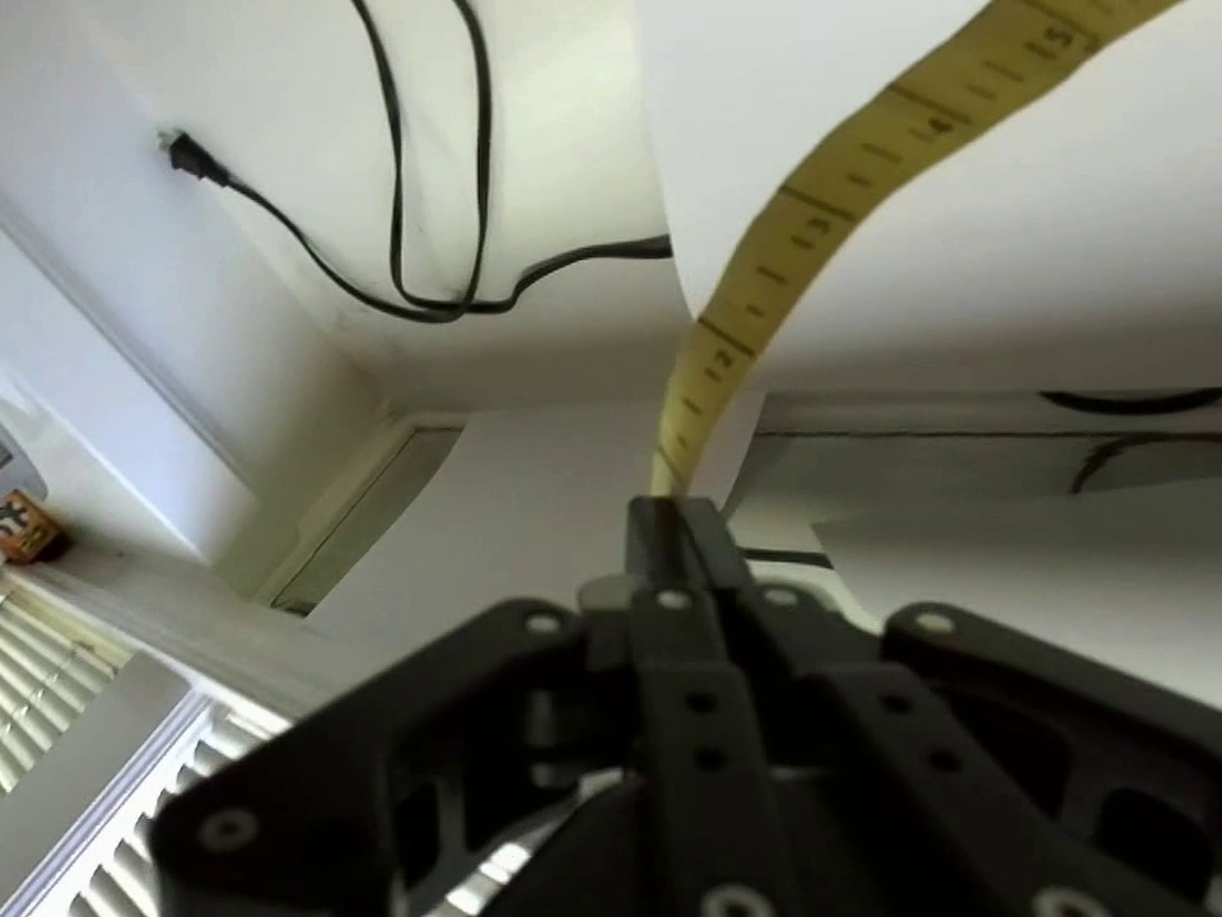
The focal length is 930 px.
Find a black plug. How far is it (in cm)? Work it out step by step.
Location: (194, 161)
Endpoints: (161, 134), (221, 186)
Size in pixels = sqrt((221 - 161)**2 + (186 - 134)**2) = 79 px
Real size ~ 5.9 cm
Depth = focal length * real size / size in pixels = 930 * 5.9 / 79 = 69.5 cm
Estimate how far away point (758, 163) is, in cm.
39.1
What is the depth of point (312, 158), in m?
0.614
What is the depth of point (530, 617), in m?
0.120
